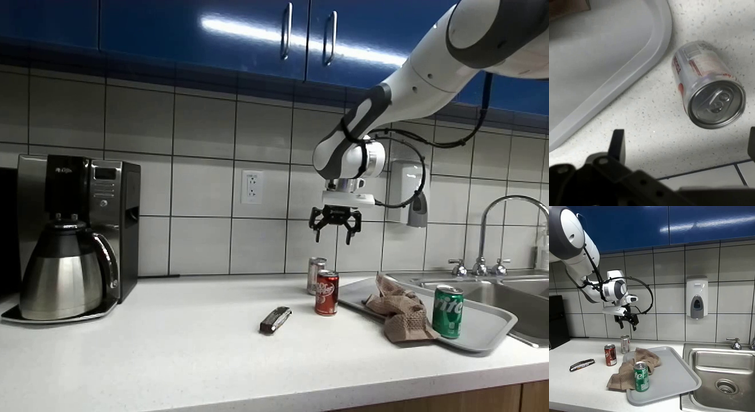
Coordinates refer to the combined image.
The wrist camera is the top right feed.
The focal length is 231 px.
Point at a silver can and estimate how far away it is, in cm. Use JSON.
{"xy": [704, 82], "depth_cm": 20.1}
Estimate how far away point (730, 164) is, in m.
0.402
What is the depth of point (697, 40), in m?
0.281
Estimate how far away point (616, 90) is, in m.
0.295
